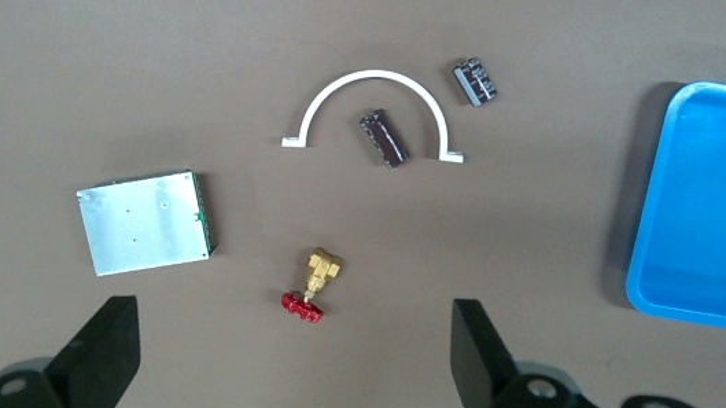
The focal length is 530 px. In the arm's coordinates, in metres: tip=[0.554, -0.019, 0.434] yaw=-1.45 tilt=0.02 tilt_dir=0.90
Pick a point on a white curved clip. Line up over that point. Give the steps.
White curved clip: at (291, 142)
Where the gripper would land: (325, 153)
Error right in the picture ≈ -0.036 m
Error up in the picture ≈ 0.016 m
Picture right, in the arm's axes = (cos(yaw), sin(yaw)) = (cos(-1.45), sin(-1.45)) = (0.121, -0.993)
Picture up, in the arm's axes = (-sin(yaw), cos(yaw)) = (0.993, 0.121)
Move = error right × picture right + error up × picture up = -0.036 × (0.121, -0.993) + 0.016 × (0.993, 0.121) = (0.012, 0.038) m
Target = tip + move = (0.554, -0.019) + (0.012, 0.038) = (0.566, 0.019) m
Distance to move = √(0.012² + 0.038²) = 0.040 m
Lined up before the move (within 0.02 m)? 0.040 ≥ 0.02, so no
